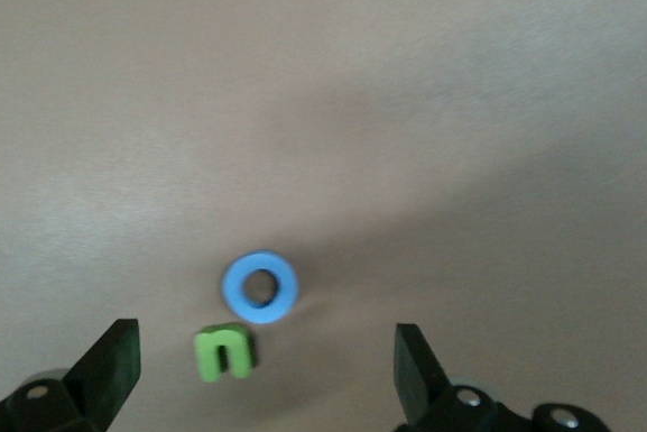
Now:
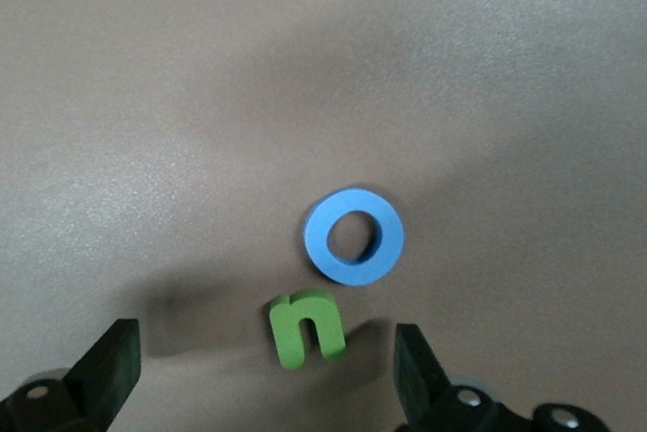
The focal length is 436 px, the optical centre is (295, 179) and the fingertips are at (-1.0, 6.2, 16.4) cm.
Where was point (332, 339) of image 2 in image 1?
[241, 362]
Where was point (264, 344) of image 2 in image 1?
[188, 363]
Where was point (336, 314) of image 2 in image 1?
[245, 344]
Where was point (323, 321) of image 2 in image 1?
[235, 348]
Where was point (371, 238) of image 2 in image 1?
[275, 289]
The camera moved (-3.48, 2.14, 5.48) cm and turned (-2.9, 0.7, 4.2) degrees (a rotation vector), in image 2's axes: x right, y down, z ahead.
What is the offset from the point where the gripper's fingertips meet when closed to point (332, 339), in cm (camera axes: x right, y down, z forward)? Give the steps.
In image 1: (241, 362)
Lens distortion: small
With the camera's turn undone = (241, 362) rotated by (2.9, -0.7, -4.2) degrees = (249, 340)
Shift in x = 249 - 332 = -83 px
Pixels from centre = 249 - 295 = -46 px
Depth = (focal length × move right - pixels from centre × move ahead) / shift = (436 × (-3.48) - (-46) × 5.48) / (-83) = (-1517.28 - (-252.08)) / (-83) = -1265.2 / (-83) = 15.2 cm
Right of the camera = (x - centre x) × depth / focal length = (332 - 295) × 15.2 / 436 = 1.3 cm
Down from the camera = (y - centre y) × depth / focal length = (339 - 179) × 15.2 / 436 = 5.6 cm
Offset = (right, down, depth) - fingertips = (1.3, 5.6, 15.2) - (-1.0, 6.2, 16.4) = (2.3, -0.6, -1.2) cm
Between the fingers? maybe
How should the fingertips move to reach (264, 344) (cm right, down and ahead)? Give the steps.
In image 1: (188, 363)
Lens distortion: small
With the camera's turn undone = (188, 363) rotated by (2.9, -0.7, -4.2) degrees = (197, 345)
Shift in x = 197 - 264 = -67 px
Pixels from centre = 197 - 295 = -98 px
Depth = (focal length × move right - pixels from centre × move ahead) / shift = (436 × (-3.48) - (-98) × 5.48) / (-67) = (-1517.28 - (-537.04)) / (-67) = -980.24 / (-67) = 14.6 cm
Right of the camera = (x - centre x) × depth / focal length = (264 - 295) × 14.6 / 436 = -1.0 cm
Down from the camera = (y - centre y) × depth / focal length = (344 - 179) × 14.6 / 436 = 5.5 cm
Offset = (right, down, depth) - fingertips = (-1.0, 5.5, 14.6) - (-1.0, 6.2, 16.4) = (0.0, -0.7, -1.8) cm
Between the fingers? yes
